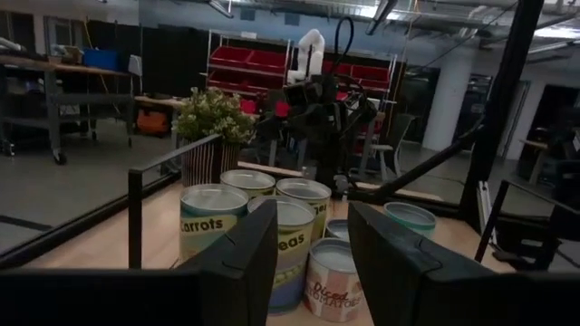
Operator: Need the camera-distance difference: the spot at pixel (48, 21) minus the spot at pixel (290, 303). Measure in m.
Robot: 4.06 meters
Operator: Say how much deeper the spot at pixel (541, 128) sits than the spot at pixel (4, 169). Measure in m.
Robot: 2.11 meters
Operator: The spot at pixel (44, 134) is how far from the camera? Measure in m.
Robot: 3.40 meters
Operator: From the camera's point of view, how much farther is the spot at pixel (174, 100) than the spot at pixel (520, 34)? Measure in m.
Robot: 2.77 meters
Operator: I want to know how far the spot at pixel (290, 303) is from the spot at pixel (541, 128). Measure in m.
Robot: 6.02 meters
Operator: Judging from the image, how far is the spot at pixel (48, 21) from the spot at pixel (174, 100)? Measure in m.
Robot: 2.88 meters
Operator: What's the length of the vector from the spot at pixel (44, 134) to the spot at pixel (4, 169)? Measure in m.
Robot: 0.97 meters
